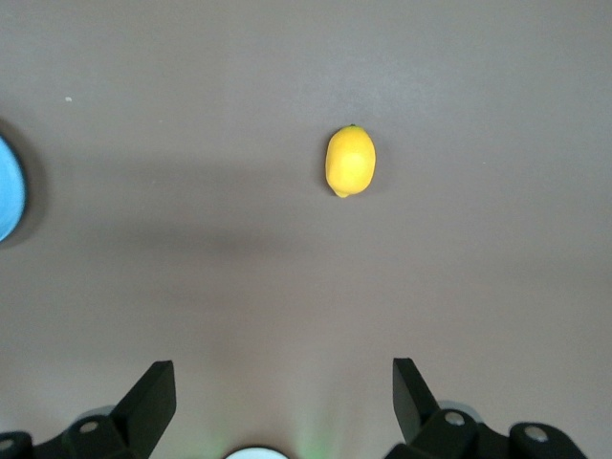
Does the yellow lemon at <352, 162> fit in 8.3 centimeters of space side to side? Write 1 for yes and 0 for no.
Answer:
1
How far is the yellow lemon at <352, 162> away from the blue plate at <10, 188>? No need to be exact.
Answer:
roughly 45 centimeters
distance camera the bare brown table at <191, 115>
No need to be exact.
Answer:
roughly 47 centimeters
